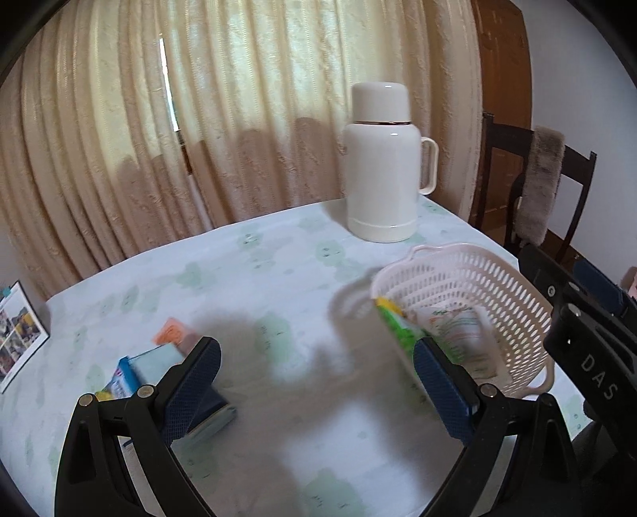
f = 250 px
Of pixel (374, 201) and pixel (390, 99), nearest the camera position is pixel (390, 99).
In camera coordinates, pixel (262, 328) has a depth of 0.271 m.
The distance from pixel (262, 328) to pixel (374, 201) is 0.236 m.
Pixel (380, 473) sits 0.139 m from the camera.
